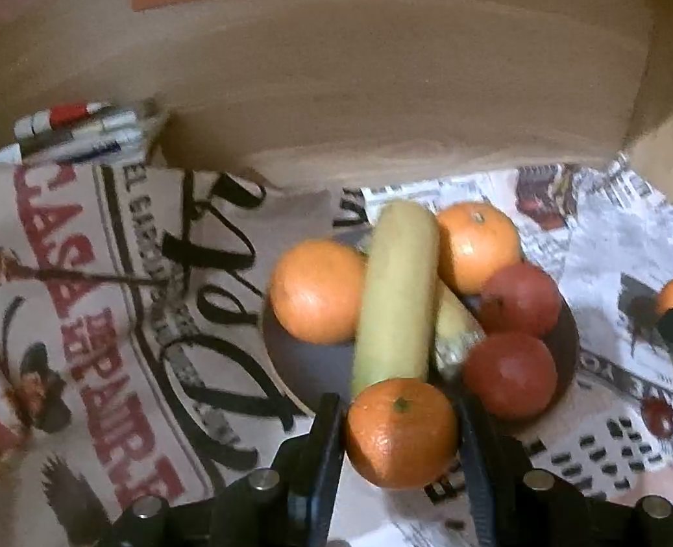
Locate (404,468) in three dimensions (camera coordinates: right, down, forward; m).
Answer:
(0.016, 0.050, 0.093)

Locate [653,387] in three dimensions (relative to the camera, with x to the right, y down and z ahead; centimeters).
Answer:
(20.6, 7.3, 19.3)

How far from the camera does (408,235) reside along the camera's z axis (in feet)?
0.645

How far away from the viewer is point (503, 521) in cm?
6.1

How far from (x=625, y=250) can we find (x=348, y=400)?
31.6 centimetres

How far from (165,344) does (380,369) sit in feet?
0.487

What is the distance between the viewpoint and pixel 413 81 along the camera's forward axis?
309mm

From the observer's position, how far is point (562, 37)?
0.298 m

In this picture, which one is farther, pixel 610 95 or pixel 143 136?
pixel 610 95

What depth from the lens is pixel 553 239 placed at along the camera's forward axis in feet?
1.105

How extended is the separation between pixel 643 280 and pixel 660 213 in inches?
5.79

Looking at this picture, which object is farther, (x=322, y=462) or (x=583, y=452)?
(x=583, y=452)

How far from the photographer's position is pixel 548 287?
20.4 cm

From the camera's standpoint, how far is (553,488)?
0.063 m

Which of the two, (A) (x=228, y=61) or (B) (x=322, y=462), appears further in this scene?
(A) (x=228, y=61)

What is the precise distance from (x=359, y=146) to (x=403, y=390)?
0.273 meters

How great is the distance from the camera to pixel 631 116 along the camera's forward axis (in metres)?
0.365

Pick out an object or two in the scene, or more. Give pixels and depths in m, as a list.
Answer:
- bowl [305, 365]: 0.208 m
- mandarin [401, 433]: 0.095 m
